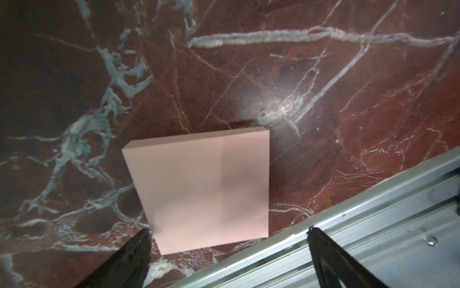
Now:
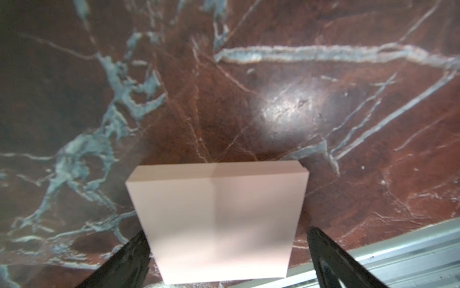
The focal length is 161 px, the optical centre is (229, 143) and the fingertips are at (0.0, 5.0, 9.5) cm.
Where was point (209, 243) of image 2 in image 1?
[200, 212]
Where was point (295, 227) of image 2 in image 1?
[268, 187]
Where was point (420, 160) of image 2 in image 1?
[361, 119]
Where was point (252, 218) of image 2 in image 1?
[232, 180]
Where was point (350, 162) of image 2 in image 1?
[306, 125]
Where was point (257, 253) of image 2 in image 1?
[242, 219]
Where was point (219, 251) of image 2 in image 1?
[209, 219]
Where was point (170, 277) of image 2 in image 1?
[166, 250]
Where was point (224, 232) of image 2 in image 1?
[211, 199]
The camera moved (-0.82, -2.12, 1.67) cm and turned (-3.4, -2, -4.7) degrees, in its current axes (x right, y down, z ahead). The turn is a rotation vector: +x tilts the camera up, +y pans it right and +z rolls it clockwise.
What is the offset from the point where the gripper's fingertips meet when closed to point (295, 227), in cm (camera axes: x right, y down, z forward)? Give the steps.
In image 1: (268, 187)
Lens distortion: small
With the camera's turn undone = (268, 187) rotated by (3.4, 2, 4.7) degrees = (270, 180)
Parallax in y = 180 - 227 = -47 px
Pixels from centre = 180 - 143 = 37 px
Depth = (focal length * move down - pixels from centre * move ahead) / parallax = (161 * (-2.12) - 37 * 1.67) / (-47) = (-341.32 - 61.79) / (-47) = -403.11 / (-47) = 8.6 cm
Right of the camera ~ 3.5 cm
Down from the camera ~ 4.2 cm
From the fingertips = (right, down, depth) - fingertips = (3.5, 4.2, 8.6) - (0.0, 5.0, 9.5) = (3.5, -0.8, -0.9) cm
If I closed now, would that point be between the fingertips? maybe
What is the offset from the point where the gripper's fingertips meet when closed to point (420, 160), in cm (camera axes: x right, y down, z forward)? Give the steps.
In image 1: (361, 119)
Lens distortion: small
With the camera's turn undone = (361, 119) rotated by (3.4, 2, 4.7) degrees = (374, 120)
Parallax in x = 374 - 420 = -46 px
Pixels from centre = 374 - 229 = 145 px
Depth = (focal length * move right - pixels from centre * move ahead) / parallax = (161 * (-0.82) - 145 * 1.67) / (-46) = (-132.02 - 242.15) / (-46) = -374.17 / (-46) = 8.1 cm
Right of the camera = (x - centre x) * depth / focal length = (420 - 229) * 8.1 / 161 = 9.6 cm
Down from the camera = (y - centre y) * depth / focal length = (160 - 143) * 8.1 / 161 = 0.9 cm
From the fingertips = (right, down, depth) - fingertips = (9.6, 0.9, 8.1) - (0.0, 5.0, 9.5) = (9.6, -4.1, -1.4) cm
If I closed now, would that point be between the fingertips? no
